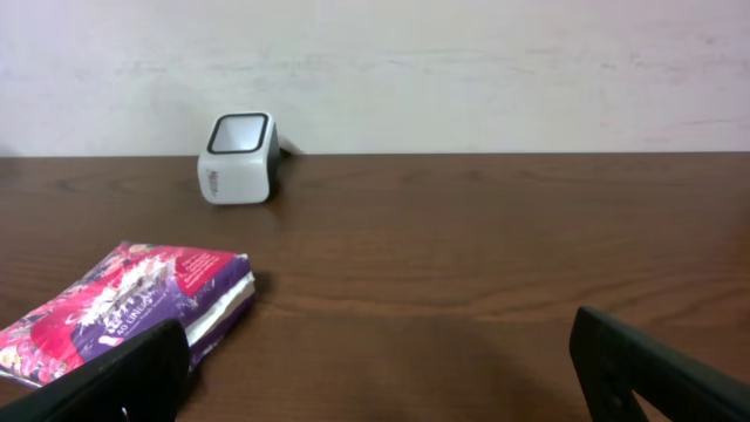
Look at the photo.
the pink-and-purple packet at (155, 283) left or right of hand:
left
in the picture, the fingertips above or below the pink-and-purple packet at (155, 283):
below
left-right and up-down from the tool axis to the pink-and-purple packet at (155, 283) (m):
left: 0.158, down: 0.092
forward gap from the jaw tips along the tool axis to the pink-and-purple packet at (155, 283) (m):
0.155
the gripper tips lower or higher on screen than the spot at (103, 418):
higher
